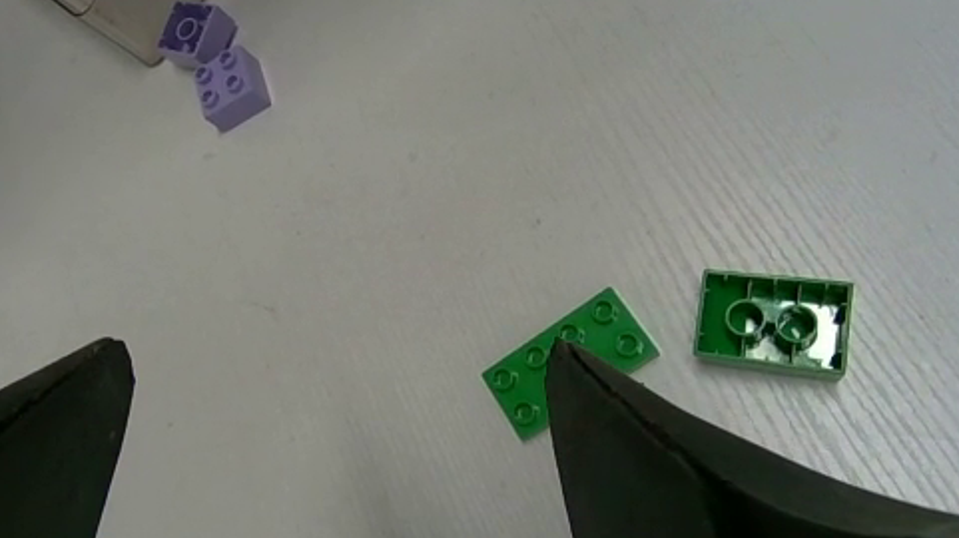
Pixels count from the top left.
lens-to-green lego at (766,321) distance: 27.2 cm
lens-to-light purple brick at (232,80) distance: 40.8 cm
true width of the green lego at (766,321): 3.3 cm
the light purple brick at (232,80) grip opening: 3.6 cm
